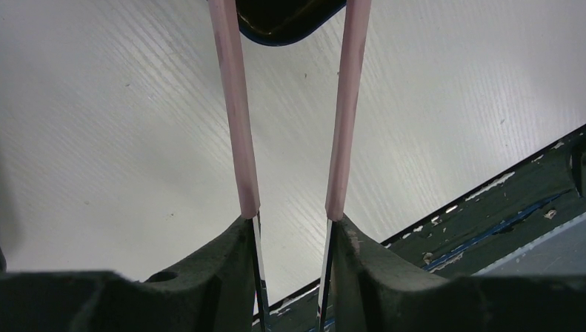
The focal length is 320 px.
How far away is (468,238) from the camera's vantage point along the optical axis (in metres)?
0.310

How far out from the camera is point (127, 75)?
17.4 centimetres

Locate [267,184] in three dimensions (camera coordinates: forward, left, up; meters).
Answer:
(0.230, 0.018, -0.014)

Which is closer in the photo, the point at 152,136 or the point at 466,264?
the point at 152,136

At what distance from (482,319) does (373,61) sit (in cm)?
18.5

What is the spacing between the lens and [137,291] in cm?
3.9

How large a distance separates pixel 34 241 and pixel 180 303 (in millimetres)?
236

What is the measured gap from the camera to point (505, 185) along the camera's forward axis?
28.0 cm

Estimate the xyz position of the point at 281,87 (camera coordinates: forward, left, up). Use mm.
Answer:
(194, 7, 47)

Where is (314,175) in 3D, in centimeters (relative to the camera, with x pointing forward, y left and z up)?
(23.4, -1.6, -0.7)

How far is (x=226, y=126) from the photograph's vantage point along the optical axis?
20.0 centimetres

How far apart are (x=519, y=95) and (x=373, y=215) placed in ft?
0.462

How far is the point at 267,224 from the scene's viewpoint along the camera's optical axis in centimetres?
25.0

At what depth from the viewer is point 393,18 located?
0.185m

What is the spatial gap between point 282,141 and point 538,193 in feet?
0.830

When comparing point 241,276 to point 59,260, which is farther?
point 59,260

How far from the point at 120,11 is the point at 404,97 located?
172 mm

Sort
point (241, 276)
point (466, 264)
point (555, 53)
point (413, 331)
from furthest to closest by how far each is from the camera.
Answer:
point (466, 264) > point (555, 53) > point (241, 276) > point (413, 331)

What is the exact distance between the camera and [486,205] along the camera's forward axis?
11.36 inches

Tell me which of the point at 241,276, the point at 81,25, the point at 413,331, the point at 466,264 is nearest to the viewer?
the point at 413,331

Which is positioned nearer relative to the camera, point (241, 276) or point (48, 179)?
point (241, 276)

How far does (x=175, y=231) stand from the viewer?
23.6 cm

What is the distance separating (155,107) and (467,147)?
0.227 m
